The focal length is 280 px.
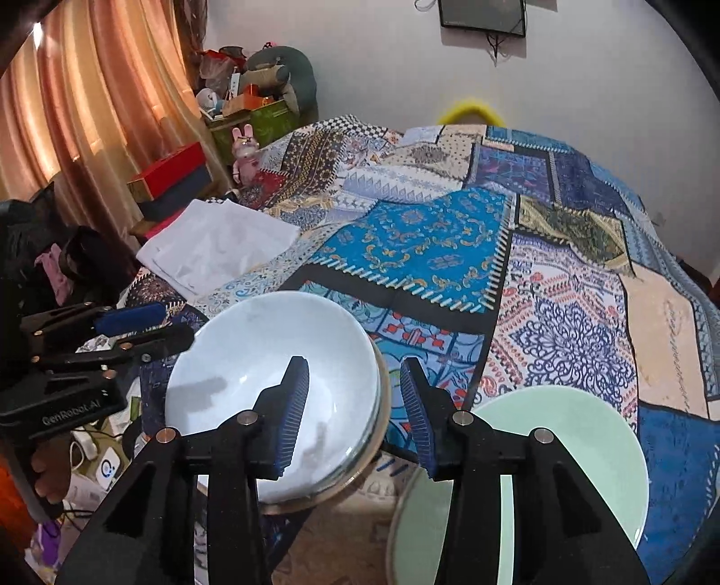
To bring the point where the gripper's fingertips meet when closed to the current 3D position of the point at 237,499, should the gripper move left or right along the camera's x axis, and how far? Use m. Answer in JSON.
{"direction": "left", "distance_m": 0.027}

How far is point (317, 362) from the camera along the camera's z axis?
19.0cm

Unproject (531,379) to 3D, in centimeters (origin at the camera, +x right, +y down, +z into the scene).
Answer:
(13.9, 6.2, 17.7)

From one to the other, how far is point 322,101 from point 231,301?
1599 mm

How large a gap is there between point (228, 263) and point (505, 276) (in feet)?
1.78

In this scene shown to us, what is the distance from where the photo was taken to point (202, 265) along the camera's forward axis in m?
0.58

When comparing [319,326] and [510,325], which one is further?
[510,325]

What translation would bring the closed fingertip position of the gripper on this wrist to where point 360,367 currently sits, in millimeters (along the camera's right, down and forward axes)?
(4, 4, 33)

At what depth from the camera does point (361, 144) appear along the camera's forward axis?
2.565ft

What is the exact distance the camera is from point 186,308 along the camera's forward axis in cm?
30.9

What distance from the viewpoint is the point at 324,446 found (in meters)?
0.15

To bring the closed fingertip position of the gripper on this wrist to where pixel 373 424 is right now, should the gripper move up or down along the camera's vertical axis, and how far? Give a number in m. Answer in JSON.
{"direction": "down", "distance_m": 0.030}

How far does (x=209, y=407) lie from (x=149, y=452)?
4.80 inches

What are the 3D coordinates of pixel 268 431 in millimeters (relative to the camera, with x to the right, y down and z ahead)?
(-24, 39, 72)

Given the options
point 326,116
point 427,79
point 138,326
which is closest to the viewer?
point 138,326

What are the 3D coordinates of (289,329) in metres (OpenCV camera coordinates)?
(-0.045, 0.022, 0.197)

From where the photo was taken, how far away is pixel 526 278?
0.833ft

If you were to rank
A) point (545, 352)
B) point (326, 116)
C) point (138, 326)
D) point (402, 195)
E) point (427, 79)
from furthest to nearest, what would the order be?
point (326, 116) → point (427, 79) → point (402, 195) → point (545, 352) → point (138, 326)

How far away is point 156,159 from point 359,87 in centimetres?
121.8

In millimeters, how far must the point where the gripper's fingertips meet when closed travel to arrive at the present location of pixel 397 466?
91

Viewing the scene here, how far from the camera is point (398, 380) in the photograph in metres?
0.21

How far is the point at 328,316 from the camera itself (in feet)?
0.60

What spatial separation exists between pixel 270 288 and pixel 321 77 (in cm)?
158.5

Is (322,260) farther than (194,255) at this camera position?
No

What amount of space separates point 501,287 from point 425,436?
9.01 inches

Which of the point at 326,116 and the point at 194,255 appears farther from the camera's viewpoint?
the point at 326,116

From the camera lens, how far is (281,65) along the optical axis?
3.640ft
